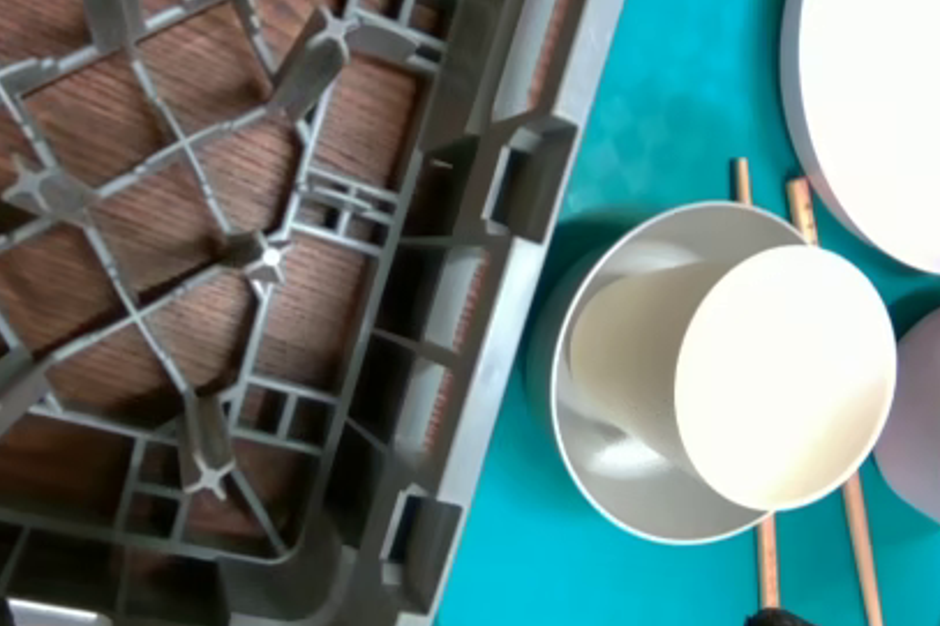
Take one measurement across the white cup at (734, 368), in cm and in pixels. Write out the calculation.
Real span ≈ 7.4 cm
Endpoints: (714, 261), (762, 509)
Apparent span = √((762 - 714)² + (509 - 261)²) = 253 px
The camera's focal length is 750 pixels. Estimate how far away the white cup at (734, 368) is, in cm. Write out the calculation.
Depth = focal length · real span / apparent span = 750 · 7.4 / 253 = 21.9 cm
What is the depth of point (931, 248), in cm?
32.2
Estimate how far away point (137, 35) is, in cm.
22.5
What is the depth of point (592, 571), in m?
0.312
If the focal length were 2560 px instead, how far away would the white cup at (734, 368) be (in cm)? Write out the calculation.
Depth = focal length · real span / apparent span = 2560 · 7.4 / 253 = 74.9 cm
